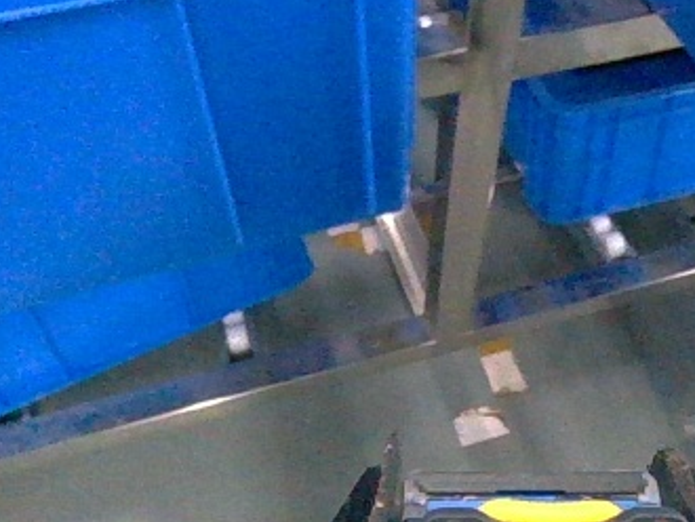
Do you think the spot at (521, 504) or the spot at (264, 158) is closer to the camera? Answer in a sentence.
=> Depth-wise, of the spot at (521, 504) and the spot at (264, 158), the nearer is the spot at (521, 504).
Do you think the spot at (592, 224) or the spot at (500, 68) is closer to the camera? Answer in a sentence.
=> Depth-wise, of the spot at (592, 224) and the spot at (500, 68), the nearer is the spot at (500, 68).
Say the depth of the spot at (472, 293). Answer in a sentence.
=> The camera is separated from the spot at (472, 293) by 82.7 centimeters.
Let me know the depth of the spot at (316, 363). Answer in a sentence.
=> Looking through the camera, the spot at (316, 363) is about 88.9 centimeters away.
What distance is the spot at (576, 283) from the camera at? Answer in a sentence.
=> From the lens, the spot at (576, 283) is about 93.0 centimeters away.
